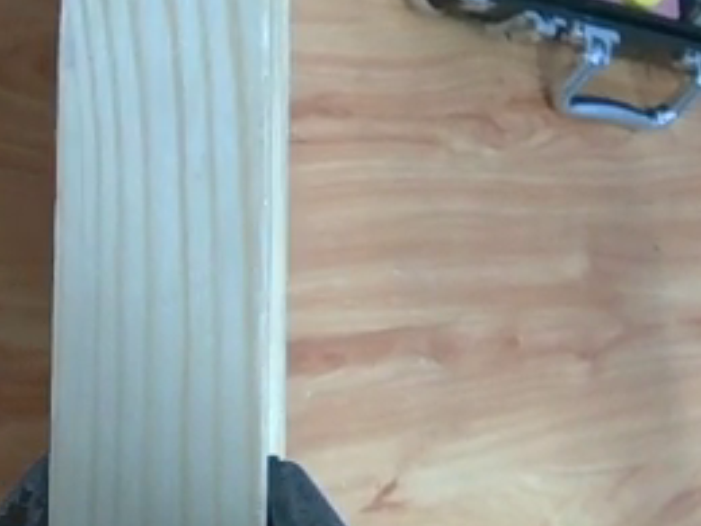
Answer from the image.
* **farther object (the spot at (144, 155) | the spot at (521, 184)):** the spot at (521, 184)
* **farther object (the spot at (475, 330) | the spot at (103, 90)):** the spot at (475, 330)
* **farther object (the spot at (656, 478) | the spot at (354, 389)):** the spot at (656, 478)
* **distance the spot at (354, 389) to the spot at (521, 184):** 15.1cm
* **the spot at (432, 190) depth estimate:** 53.2cm
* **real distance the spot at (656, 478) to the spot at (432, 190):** 21.8cm
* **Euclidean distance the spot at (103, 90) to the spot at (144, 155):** 0.7cm
